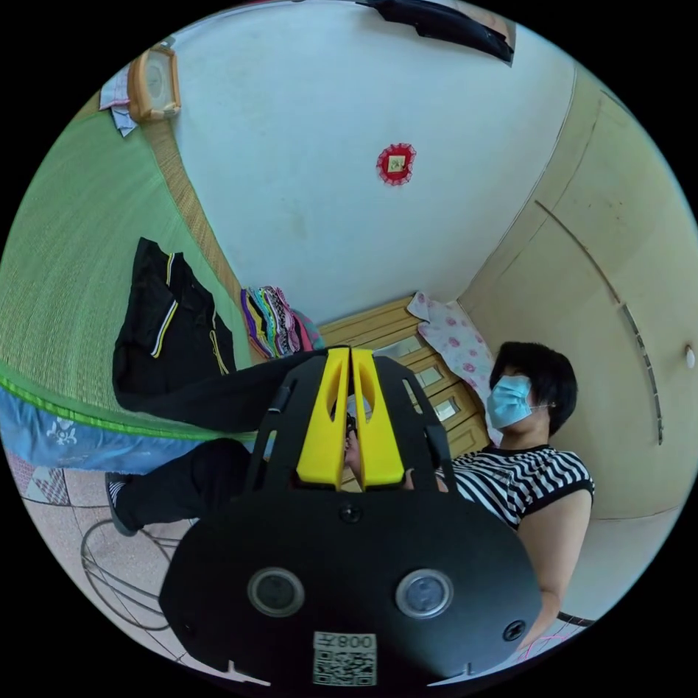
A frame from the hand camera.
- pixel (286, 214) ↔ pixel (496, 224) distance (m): 2.29
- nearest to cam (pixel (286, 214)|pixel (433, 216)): pixel (286, 214)
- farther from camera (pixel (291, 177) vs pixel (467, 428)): pixel (467, 428)
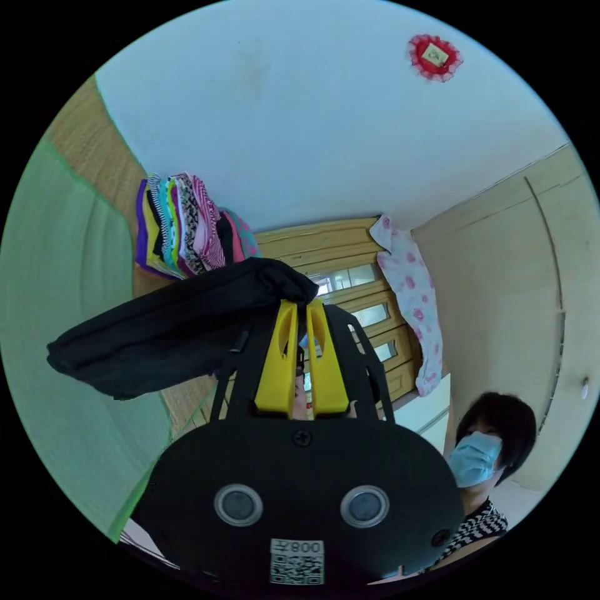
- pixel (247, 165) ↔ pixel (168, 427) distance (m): 1.23
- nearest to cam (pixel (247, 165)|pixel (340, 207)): pixel (247, 165)
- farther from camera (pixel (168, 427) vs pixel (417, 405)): pixel (417, 405)
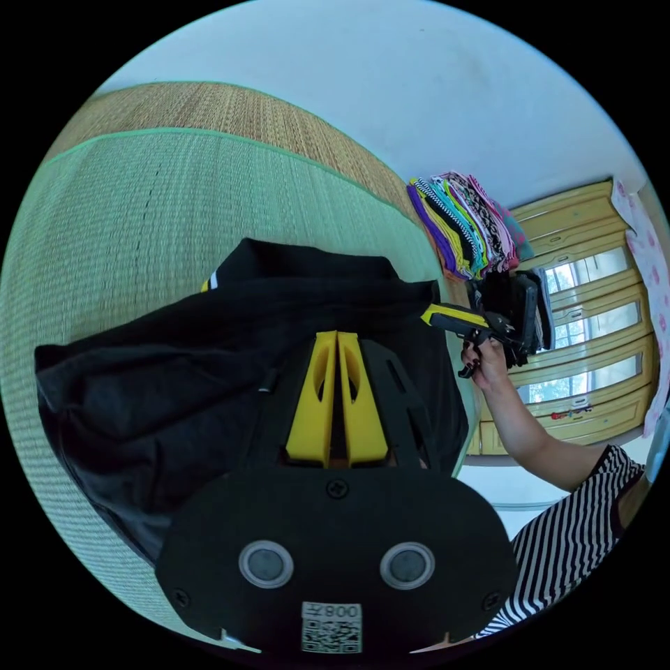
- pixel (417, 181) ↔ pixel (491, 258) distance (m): 0.43
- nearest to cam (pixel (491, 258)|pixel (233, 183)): pixel (233, 183)
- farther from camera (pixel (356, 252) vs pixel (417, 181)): pixel (417, 181)
